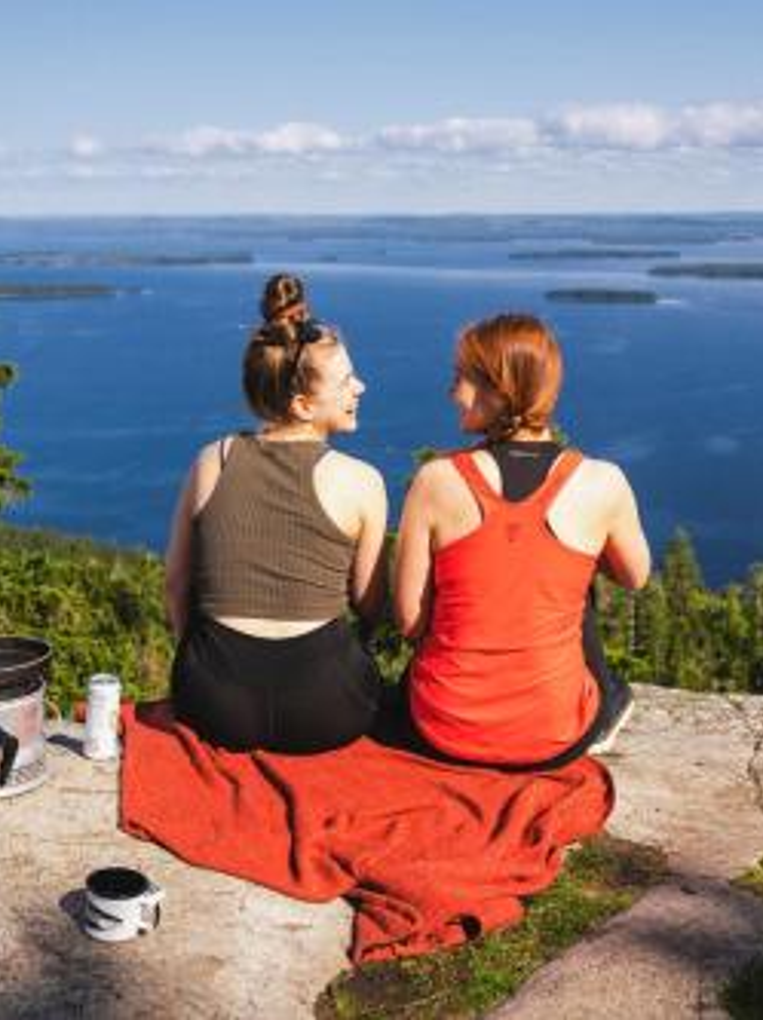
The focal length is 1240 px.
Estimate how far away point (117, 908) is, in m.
3.121
